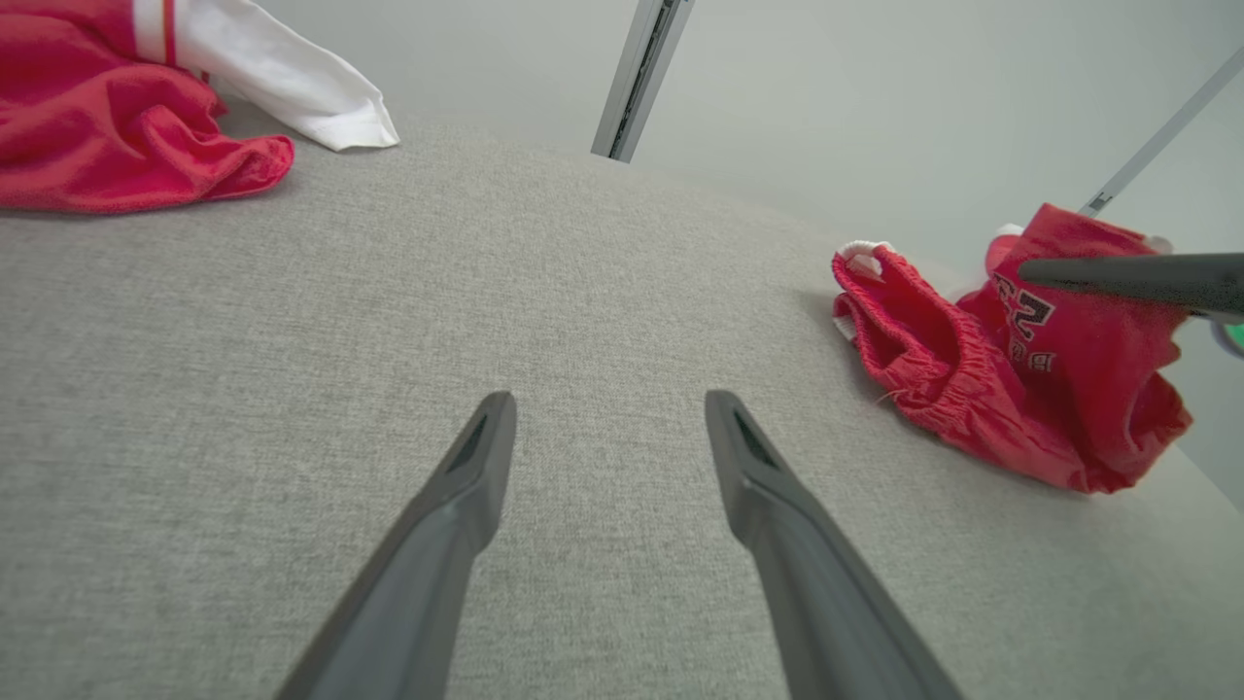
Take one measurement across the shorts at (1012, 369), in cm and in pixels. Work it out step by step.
Real span ~ 12.8 cm
Edge pixels: (1011, 228), (1013, 472)
Apparent span = sqrt((1013 - 1011)**2 + (472 - 228)**2) = 244 px
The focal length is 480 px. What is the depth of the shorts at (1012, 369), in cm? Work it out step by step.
Depth = focal length * real span / apparent span = 480 * 12.8 / 244 = 25.2 cm
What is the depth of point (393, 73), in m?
0.614
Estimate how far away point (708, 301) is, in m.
0.262
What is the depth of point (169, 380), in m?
0.131
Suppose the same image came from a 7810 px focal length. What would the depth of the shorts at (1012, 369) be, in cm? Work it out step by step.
Depth = focal length * real span / apparent span = 7810 * 12.8 / 244 = 409.7 cm
